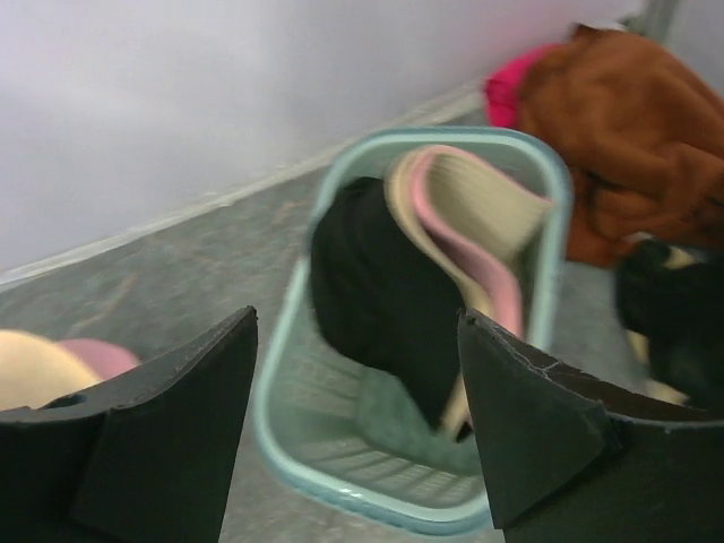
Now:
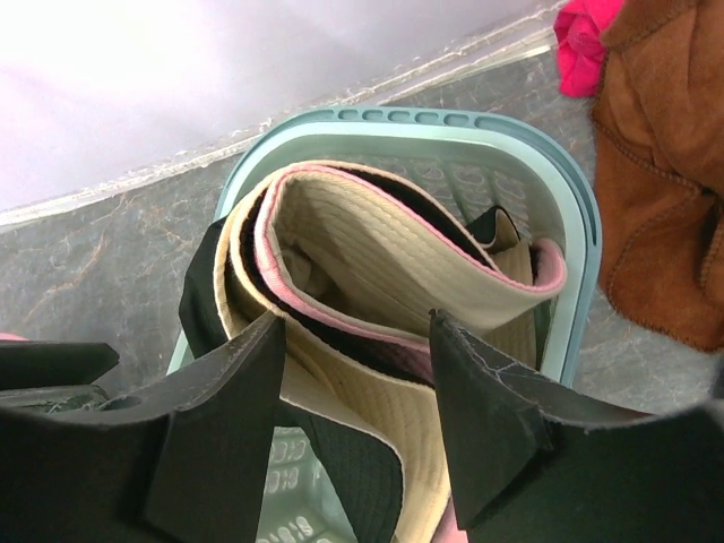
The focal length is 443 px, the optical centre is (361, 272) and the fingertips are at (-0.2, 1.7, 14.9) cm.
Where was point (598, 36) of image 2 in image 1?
[513, 93]
